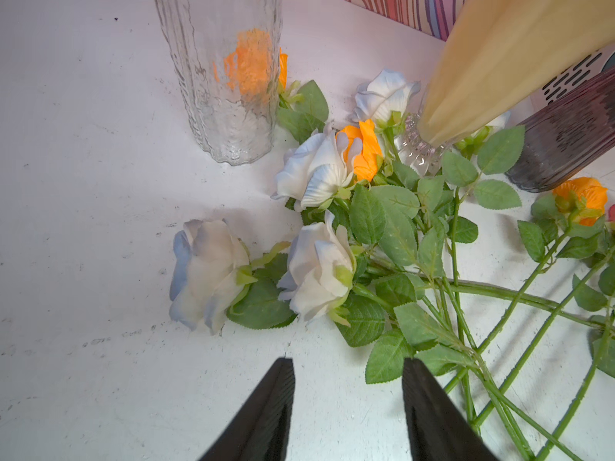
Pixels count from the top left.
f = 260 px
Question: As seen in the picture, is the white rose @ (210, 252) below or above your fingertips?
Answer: Above.

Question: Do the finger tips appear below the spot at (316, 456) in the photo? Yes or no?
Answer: No.

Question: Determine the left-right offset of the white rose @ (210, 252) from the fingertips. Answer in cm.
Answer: 8.9 cm left.

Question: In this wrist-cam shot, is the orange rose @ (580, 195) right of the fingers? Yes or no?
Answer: Yes.

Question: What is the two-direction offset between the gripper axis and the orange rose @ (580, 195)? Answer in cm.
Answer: 32.8 cm right, then 3.7 cm down.

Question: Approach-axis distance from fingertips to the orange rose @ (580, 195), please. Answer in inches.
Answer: 11.0 in.

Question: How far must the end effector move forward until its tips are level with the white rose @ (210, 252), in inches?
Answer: 3.3 in.

